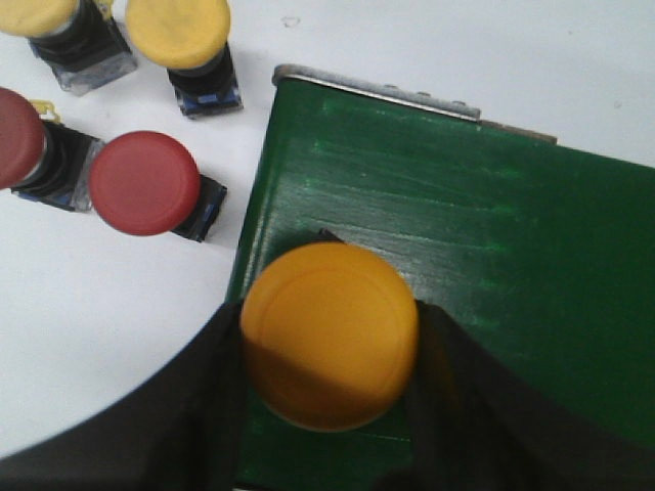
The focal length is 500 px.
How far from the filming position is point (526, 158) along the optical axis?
19.8 cm

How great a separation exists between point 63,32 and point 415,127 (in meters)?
0.143

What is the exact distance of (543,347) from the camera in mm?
194

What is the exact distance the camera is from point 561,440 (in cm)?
6.8

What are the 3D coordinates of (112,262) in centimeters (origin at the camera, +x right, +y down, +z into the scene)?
(-10.7, 2.0, 24.9)

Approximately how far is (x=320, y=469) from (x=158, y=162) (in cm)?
12.5

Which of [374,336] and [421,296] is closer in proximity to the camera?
[374,336]

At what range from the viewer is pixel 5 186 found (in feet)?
0.586

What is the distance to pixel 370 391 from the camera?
0.360 ft

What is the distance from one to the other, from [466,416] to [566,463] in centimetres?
2.6

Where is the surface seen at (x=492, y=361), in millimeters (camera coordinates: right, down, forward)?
(31, 26, 94)

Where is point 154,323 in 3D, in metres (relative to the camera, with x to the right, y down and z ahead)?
(-0.086, 0.050, 0.249)

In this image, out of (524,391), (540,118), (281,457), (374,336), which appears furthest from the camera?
(540,118)

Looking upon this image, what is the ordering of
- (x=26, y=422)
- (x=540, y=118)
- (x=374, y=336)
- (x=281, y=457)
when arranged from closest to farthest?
(x=374, y=336), (x=281, y=457), (x=26, y=422), (x=540, y=118)

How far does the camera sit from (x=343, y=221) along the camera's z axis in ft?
0.627

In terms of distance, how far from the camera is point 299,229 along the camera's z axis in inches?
7.46

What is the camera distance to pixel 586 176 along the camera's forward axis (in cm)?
19.9

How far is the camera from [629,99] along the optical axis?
0.277 m

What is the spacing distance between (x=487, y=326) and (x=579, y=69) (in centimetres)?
16.7

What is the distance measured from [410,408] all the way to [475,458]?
4.0 centimetres

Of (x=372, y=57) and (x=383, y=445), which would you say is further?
(x=372, y=57)

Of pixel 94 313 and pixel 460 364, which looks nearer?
pixel 460 364

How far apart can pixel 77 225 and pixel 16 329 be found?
57 mm
